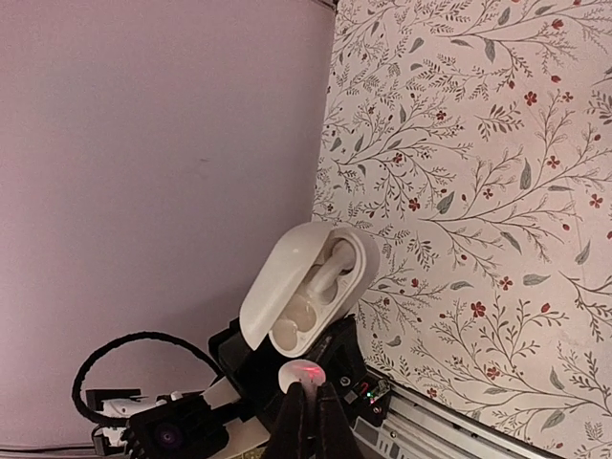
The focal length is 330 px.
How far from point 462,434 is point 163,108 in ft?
2.171

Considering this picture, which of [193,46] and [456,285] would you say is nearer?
[456,285]

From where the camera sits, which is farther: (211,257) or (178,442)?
(211,257)

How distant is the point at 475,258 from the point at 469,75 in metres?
0.233

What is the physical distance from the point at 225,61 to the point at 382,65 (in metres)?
0.290

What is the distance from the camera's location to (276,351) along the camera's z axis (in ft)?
0.628

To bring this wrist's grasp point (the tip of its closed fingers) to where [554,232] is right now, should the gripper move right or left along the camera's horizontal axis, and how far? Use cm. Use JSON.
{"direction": "right", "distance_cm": 25.0}

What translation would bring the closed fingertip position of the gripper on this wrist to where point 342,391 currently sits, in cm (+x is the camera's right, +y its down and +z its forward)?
(1.9, 4.4, 8.0)

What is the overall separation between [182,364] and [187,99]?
0.493 m

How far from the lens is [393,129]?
0.461m

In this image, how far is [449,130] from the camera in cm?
38.0

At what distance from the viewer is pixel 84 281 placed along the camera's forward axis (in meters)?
0.449

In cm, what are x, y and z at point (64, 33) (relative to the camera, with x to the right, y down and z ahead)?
(-40.5, -32.2, 37.1)

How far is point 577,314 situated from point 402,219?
0.260 m

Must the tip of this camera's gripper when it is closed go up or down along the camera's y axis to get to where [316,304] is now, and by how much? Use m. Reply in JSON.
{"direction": "up", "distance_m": 0.022}

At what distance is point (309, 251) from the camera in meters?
0.118

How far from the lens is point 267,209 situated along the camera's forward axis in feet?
2.078

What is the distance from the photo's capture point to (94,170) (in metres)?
0.445

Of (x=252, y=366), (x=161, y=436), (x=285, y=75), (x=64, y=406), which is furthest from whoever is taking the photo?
(x=285, y=75)

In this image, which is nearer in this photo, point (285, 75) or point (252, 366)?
point (252, 366)

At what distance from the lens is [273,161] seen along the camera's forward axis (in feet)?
2.061

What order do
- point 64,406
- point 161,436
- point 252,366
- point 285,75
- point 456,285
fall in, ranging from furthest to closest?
point 285,75 > point 64,406 > point 456,285 > point 252,366 > point 161,436

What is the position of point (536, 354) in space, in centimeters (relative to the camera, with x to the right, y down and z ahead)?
(24.0, 13.2, 26.4)

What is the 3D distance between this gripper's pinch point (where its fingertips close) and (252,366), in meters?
0.094

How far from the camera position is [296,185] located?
66.4cm

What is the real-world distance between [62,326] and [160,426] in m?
0.454

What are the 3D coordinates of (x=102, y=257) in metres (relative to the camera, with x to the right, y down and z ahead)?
(-0.338, 0.050, 0.465)
